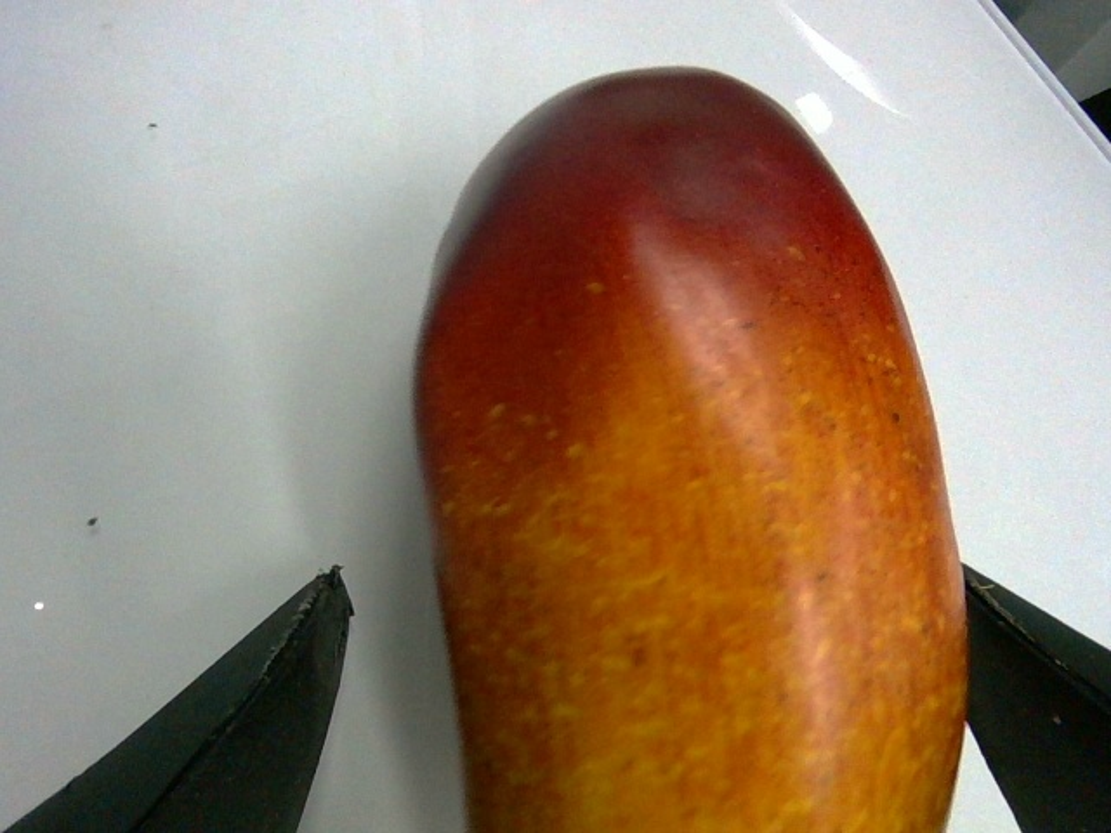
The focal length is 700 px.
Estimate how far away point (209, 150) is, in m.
0.130
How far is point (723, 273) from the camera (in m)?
0.067
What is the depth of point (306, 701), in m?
0.086
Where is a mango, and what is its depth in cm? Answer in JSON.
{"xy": [695, 488], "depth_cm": 6.2}
